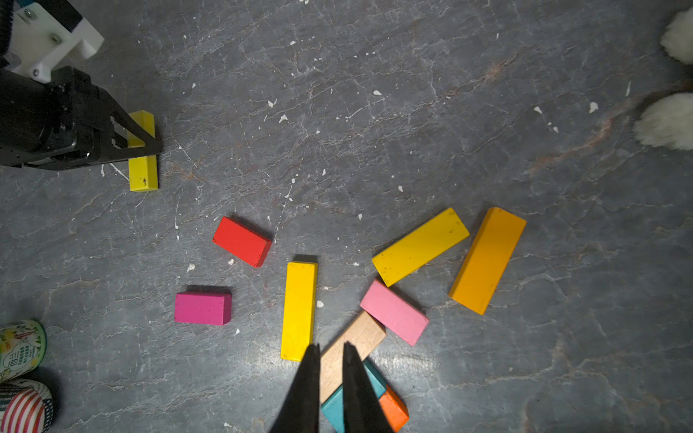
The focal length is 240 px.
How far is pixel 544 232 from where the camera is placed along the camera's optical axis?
23.5cm

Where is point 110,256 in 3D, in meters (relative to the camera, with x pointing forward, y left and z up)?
(0.304, 0.282, -0.047)

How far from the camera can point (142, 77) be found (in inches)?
12.83

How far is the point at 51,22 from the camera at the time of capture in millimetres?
212

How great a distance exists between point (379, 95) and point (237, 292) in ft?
0.861

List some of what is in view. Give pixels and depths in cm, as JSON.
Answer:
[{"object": "long yellow block", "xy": [299, 310], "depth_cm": 25.0}, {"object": "short pink block", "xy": [393, 312], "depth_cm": 23.5}, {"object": "short red block", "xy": [242, 242], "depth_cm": 26.4}, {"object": "teal block", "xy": [331, 412], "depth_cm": 23.3}, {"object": "orange block", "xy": [393, 411], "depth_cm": 22.5}, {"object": "long tan wooden block", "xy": [359, 329], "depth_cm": 23.8}]

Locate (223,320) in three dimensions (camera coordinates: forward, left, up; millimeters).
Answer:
(261, 121, -104)

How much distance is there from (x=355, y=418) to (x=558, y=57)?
1.158ft

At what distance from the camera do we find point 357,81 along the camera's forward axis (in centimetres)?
27.9

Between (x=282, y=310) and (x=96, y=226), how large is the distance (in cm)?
26.6

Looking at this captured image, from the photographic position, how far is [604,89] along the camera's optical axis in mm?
239

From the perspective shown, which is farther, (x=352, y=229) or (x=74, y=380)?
(x=74, y=380)

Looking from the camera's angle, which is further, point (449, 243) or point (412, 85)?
point (412, 85)

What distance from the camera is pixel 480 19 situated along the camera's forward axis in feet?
0.867

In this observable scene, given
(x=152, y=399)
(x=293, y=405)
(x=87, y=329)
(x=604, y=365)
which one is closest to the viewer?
(x=293, y=405)

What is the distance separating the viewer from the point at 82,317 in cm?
30.2

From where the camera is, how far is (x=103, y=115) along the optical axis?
0.714 ft

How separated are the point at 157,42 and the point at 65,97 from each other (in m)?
0.179
